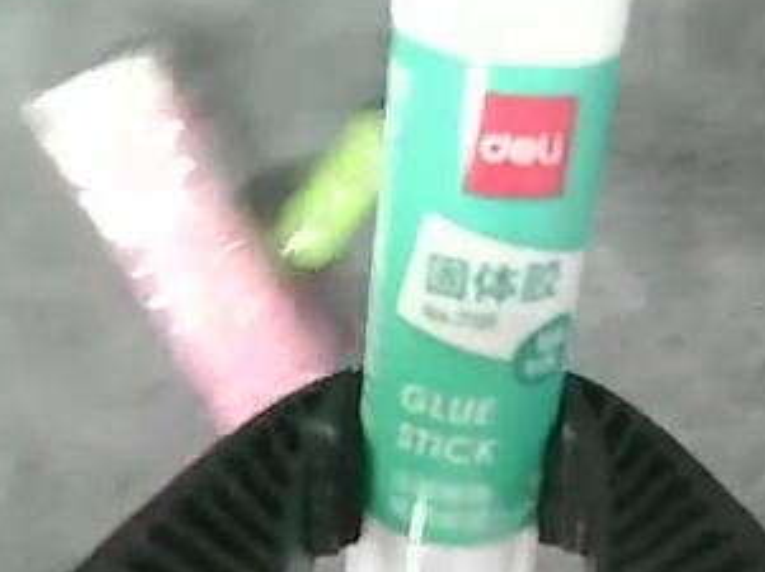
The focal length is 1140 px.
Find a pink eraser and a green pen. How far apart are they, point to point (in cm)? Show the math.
Pink eraser: at (181, 232), depth ~ 16.4 cm
Green pen: at (334, 186), depth ~ 17.1 cm
Gap across the image ~ 2.2 cm
Depth gap = 17.1 - 16.4 = 0.7 cm
Distance = sqrt(gap across the image**2 + depth gap**2) = sqrt(2.2**2 + 0.7**2) = 2.3 cm
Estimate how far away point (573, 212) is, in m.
0.111
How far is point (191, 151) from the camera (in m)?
0.161
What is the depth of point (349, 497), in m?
0.121
